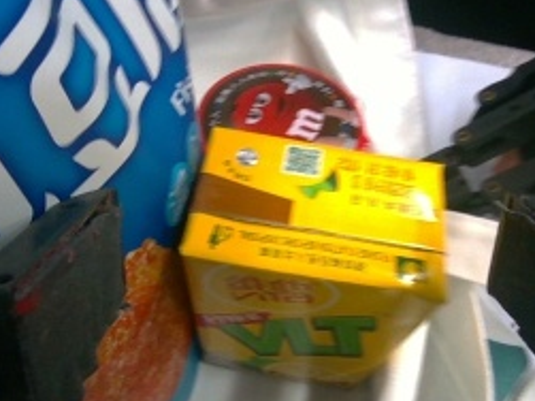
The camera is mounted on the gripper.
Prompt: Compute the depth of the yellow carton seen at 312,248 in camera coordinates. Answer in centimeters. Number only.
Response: 10.9

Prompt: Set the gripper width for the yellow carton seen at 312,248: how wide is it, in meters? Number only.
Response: 0.061

